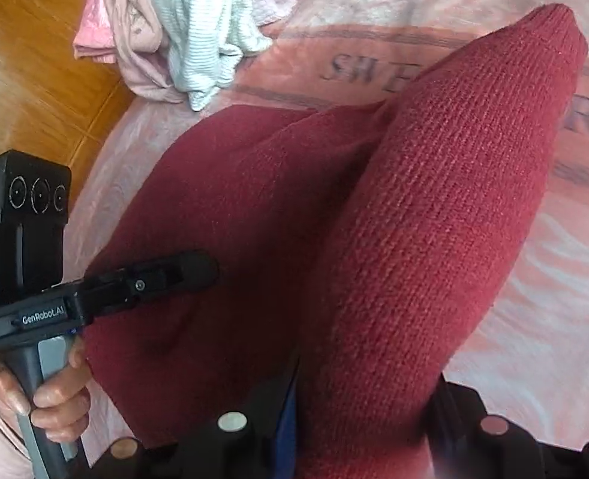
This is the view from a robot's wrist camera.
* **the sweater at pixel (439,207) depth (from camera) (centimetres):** 9.5
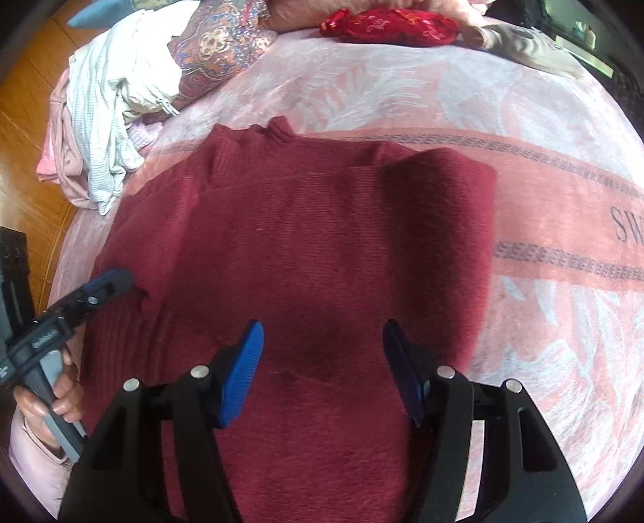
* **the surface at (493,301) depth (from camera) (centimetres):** 13.4
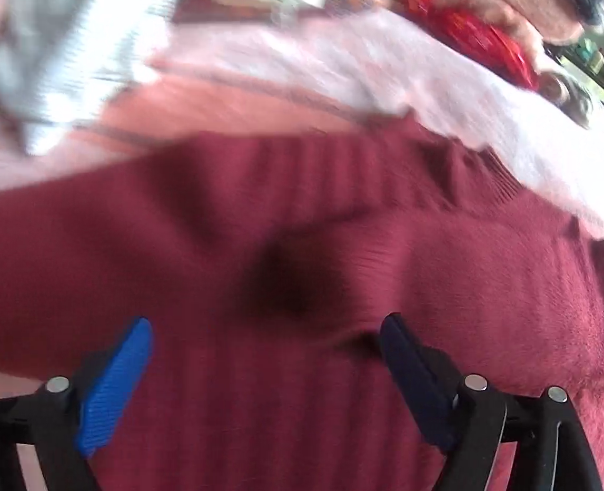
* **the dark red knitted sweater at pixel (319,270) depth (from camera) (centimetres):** 17.1
